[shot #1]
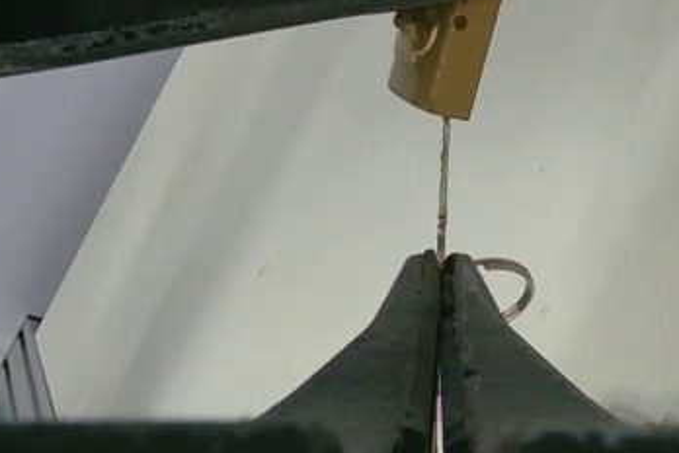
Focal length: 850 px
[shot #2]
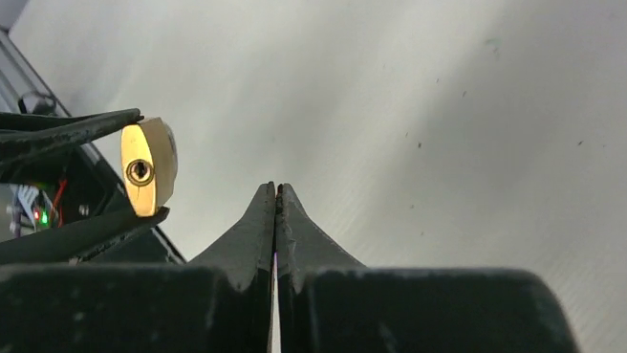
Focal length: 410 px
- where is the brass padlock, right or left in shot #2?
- Left
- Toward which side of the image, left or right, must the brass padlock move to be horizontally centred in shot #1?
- Left
